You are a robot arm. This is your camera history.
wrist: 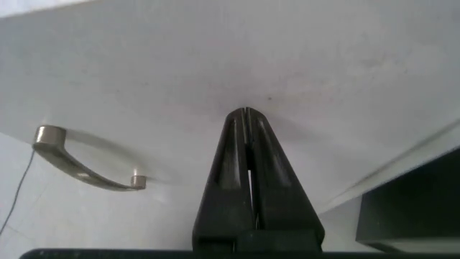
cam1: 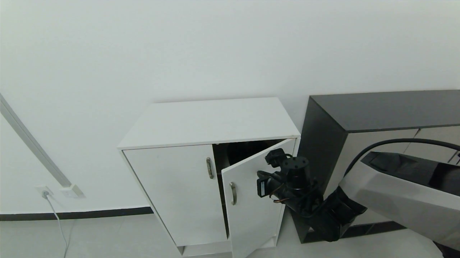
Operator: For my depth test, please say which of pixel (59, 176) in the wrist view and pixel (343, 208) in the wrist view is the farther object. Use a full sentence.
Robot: Comparing pixel (343, 208) in the wrist view and pixel (59, 176) in the wrist view, the more distant object is pixel (59, 176) in the wrist view.
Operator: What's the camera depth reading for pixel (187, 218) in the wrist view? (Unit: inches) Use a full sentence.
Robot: The image puts pixel (187, 218) in the wrist view at a depth of 29.9 in.
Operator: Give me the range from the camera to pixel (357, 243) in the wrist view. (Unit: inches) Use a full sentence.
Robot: In camera coordinates, pixel (357, 243) in the wrist view has a depth of 28.3 in.
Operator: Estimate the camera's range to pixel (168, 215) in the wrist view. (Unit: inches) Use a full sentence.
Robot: Pixel (168, 215) in the wrist view appears at a camera distance of 31.2 in.
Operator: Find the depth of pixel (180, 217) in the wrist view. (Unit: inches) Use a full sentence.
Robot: The range from the camera to pixel (180, 217) in the wrist view is 30.3 in.
